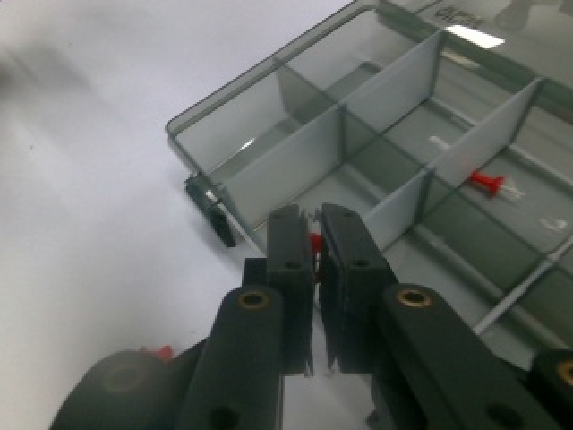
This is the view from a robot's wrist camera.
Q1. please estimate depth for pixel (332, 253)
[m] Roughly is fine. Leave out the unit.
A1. 0.09

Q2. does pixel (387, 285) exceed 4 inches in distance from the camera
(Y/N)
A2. N

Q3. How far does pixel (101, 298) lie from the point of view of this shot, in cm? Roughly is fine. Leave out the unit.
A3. 19

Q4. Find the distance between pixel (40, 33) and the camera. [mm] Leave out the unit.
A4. 320

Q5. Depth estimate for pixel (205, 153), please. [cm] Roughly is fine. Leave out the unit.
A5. 20

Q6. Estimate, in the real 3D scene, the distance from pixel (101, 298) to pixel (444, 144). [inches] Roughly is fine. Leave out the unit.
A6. 7

